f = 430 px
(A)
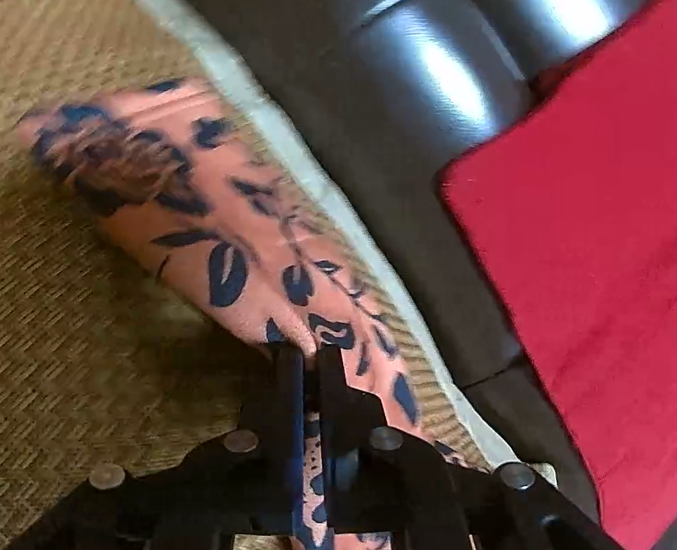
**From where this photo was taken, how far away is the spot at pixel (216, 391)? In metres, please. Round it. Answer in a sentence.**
The range from the camera to the spot at pixel (216, 391) is 0.15 metres.

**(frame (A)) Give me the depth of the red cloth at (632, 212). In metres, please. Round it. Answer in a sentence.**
Relative to the camera, the red cloth at (632, 212) sits at a depth of 0.34 metres.

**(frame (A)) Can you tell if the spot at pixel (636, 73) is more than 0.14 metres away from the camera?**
Yes

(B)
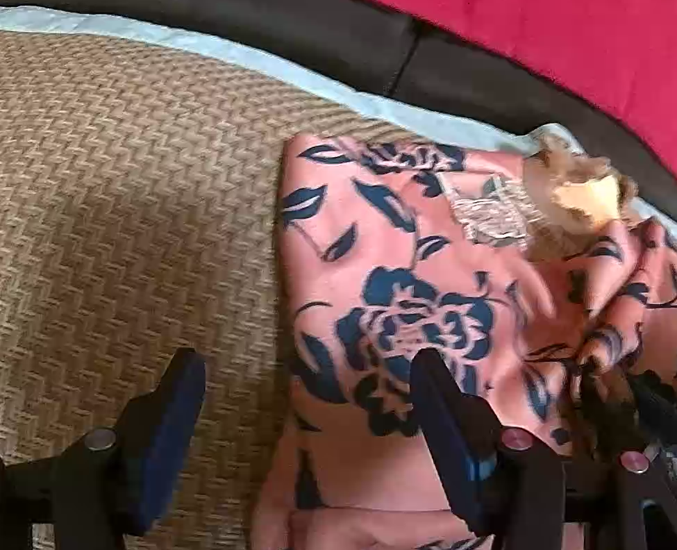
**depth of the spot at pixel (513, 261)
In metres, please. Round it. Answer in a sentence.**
In this image, the depth of the spot at pixel (513, 261) is roughly 0.23 metres.

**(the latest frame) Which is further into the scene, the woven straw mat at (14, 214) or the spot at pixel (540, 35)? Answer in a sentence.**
As for the woven straw mat at (14, 214) and the spot at pixel (540, 35), the farther away is the spot at pixel (540, 35).

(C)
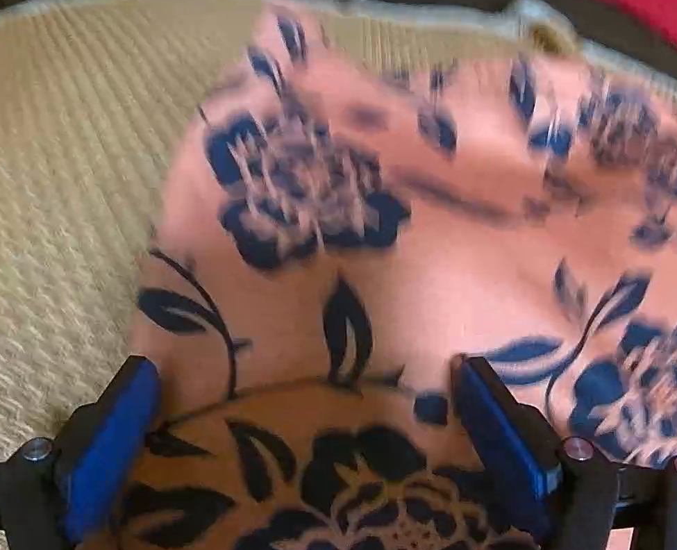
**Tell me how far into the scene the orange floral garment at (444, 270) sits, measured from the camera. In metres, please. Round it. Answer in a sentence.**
The scene depth at the orange floral garment at (444, 270) is 0.17 metres.

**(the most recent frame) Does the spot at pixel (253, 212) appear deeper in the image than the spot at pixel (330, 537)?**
Yes

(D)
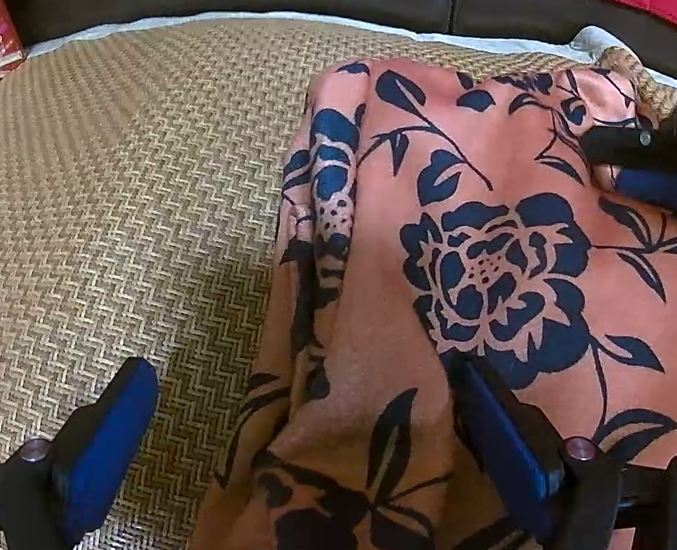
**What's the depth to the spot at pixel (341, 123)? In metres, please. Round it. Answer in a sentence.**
Measured from the camera, the spot at pixel (341, 123) is 0.16 metres away.

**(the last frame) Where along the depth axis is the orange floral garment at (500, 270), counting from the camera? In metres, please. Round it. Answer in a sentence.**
From the look of it, the orange floral garment at (500, 270) is 0.14 metres from the camera.

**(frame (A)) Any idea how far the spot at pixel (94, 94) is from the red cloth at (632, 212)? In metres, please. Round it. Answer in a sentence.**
In the real scene, the spot at pixel (94, 94) and the red cloth at (632, 212) are separated by 0.43 metres, point to point.

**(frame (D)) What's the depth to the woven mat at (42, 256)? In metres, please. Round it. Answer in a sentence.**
From where the picture was taken, the woven mat at (42, 256) is about 0.19 metres away.

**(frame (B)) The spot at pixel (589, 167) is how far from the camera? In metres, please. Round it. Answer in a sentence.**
Along the camera's viewing axis, the spot at pixel (589, 167) is 0.28 metres out.

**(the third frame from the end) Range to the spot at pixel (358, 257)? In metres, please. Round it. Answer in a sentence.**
The distance from the camera to the spot at pixel (358, 257) is 0.18 metres.

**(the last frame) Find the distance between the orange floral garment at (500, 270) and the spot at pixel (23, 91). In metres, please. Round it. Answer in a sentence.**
The straight-line distance between the orange floral garment at (500, 270) and the spot at pixel (23, 91) is 0.41 metres.

